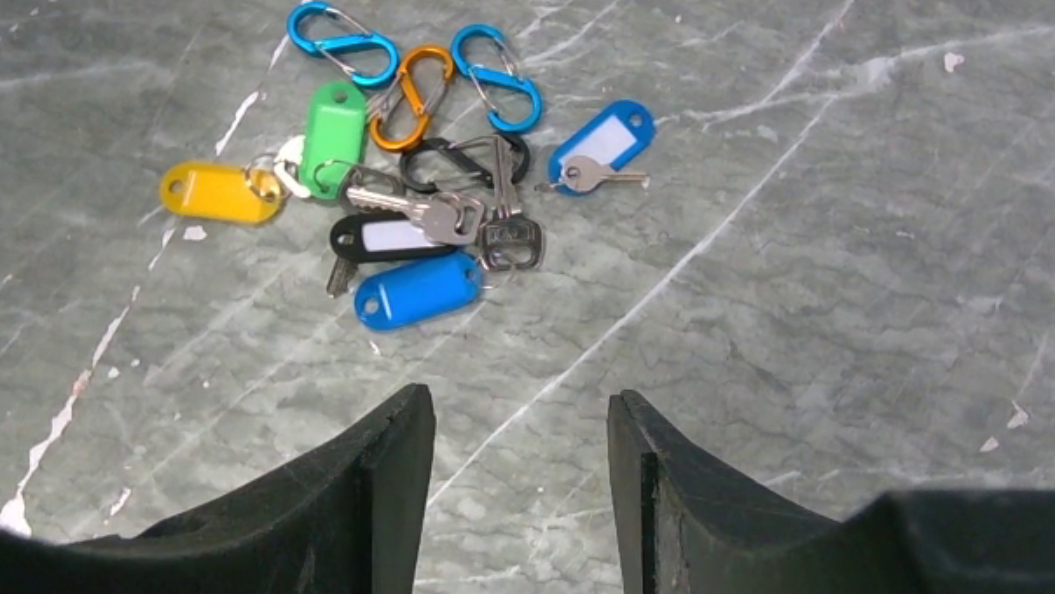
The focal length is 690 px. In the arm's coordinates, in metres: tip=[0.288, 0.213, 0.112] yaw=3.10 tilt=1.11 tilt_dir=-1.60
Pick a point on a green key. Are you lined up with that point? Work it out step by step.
Green key: pixel (336, 112)
Going straight down, the gripper lands at: (543, 430)
Error right in the picture ≈ -0.083 m
Error up in the picture ≈ 0.125 m
Picture right, in the arm's axes = (cos(yaw), sin(yaw)) = (cos(3.10), sin(3.10)) = (-0.999, 0.042)
Picture up, in the arm's axes = (-sin(yaw), cos(yaw)) = (-0.042, -0.999)
Move = error right × picture right + error up × picture up = -0.083 × (-0.999, 0.042) + 0.125 × (-0.042, -0.999) = (0.078, -0.128) m
New position = tip + move = (0.288, 0.213) + (0.078, -0.128) = (0.366, 0.085) m
Length of the move = √(0.078² + (-0.128)²) = 0.150 m
Lined up (within 0.02 m)? 0.150 ≥ 0.02, so no
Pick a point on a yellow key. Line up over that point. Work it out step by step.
Yellow key: pixel (201, 191)
Going straight down, the gripper lands at: (543, 430)
Error right in the picture ≈ -0.135 m
Error up in the picture ≈ 0.092 m
Picture right, in the arm's axes = (cos(yaw), sin(yaw)) = (cos(3.10), sin(3.10)) = (-0.999, 0.042)
Picture up, in the arm's axes = (-sin(yaw), cos(yaw)) = (-0.042, -0.999)
Move = error right × picture right + error up × picture up = -0.135 × (-0.999, 0.042) + 0.092 × (-0.042, -0.999) = (0.131, -0.098) m
New position = tip + move = (0.288, 0.213) + (0.131, -0.098) = (0.419, 0.115) m
Length of the move = √(0.131² + (-0.098)²) = 0.164 m
Already lined up (within 0.02 m)? 0.164 ≥ 0.02, so no
